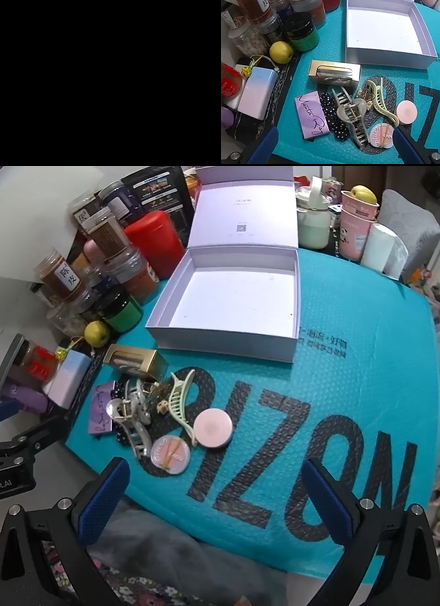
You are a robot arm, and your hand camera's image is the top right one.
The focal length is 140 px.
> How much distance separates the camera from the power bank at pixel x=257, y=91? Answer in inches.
11.2 inches
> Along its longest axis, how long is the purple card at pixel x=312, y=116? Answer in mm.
91 millimeters
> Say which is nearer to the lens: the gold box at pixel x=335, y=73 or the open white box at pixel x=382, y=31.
the gold box
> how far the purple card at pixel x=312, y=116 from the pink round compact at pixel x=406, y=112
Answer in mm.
193 millimeters
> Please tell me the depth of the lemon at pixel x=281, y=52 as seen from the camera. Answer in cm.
30.0 centimeters
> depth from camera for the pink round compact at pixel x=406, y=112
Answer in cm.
25.6 centimeters
